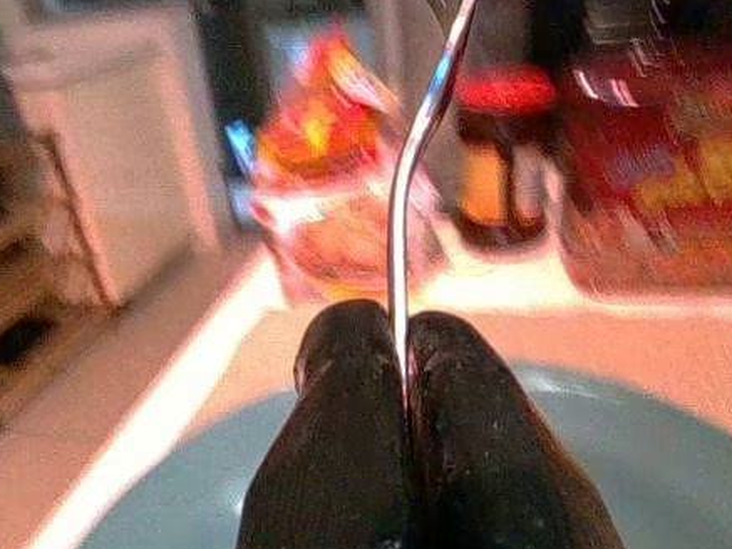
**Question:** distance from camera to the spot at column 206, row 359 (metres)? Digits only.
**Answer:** 0.354

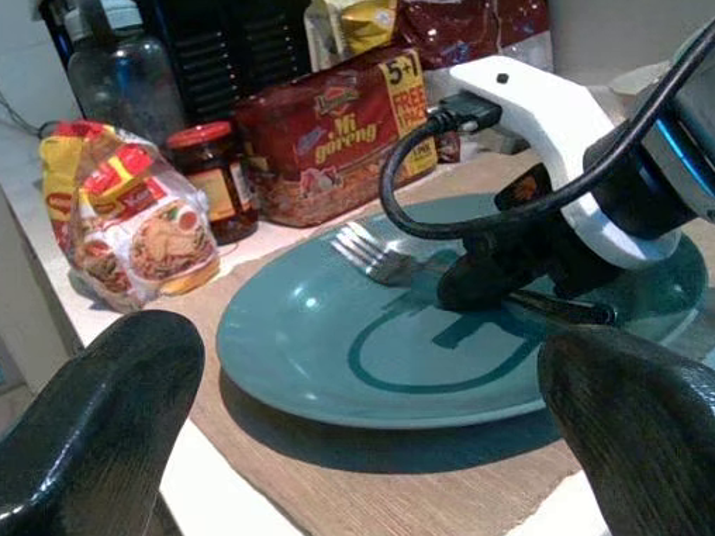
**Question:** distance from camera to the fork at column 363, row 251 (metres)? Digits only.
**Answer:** 0.359

